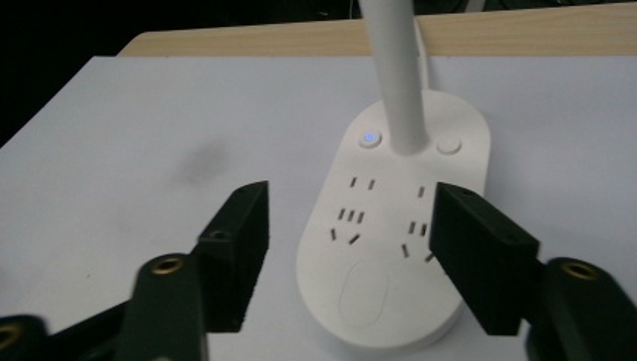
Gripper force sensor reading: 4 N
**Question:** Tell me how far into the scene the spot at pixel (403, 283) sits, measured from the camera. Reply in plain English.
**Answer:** Its depth is about 170 mm.

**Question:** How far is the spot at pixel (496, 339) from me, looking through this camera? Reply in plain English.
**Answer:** Approximately 168 mm.

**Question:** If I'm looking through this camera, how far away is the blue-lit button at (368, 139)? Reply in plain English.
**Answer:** Depth: 229 mm.

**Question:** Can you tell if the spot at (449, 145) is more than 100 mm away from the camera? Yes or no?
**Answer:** yes

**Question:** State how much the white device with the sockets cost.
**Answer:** Can't tell from the photo.

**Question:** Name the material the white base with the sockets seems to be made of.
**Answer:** Plastic, it seems.

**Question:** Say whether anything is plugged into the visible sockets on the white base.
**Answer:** The visible sockets are empty, with nothing plugged in.

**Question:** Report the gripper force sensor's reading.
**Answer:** 4 N

